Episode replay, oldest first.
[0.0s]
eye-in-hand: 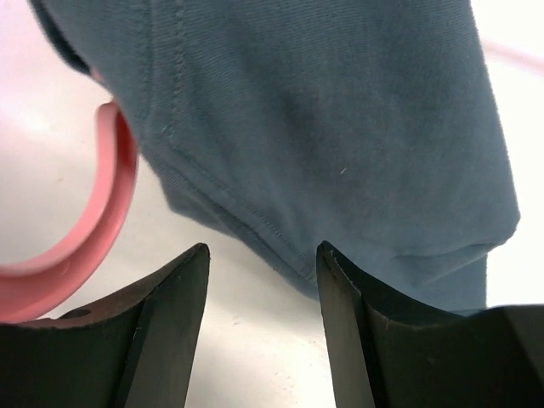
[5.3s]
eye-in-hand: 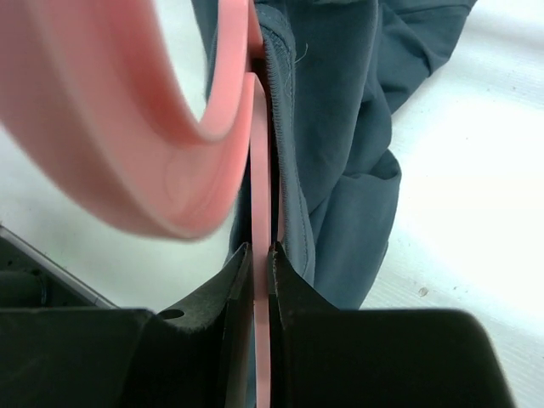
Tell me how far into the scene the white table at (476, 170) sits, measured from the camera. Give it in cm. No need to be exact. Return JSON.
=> {"answer_cm": 30}
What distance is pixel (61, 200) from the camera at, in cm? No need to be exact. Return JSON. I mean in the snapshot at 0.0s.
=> {"answer_cm": 33}
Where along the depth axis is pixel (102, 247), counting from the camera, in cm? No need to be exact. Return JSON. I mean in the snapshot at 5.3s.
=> {"answer_cm": 38}
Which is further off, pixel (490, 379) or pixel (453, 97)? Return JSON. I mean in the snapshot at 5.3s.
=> {"answer": "pixel (453, 97)"}
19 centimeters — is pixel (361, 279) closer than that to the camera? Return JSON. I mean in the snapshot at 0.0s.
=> {"answer": true}
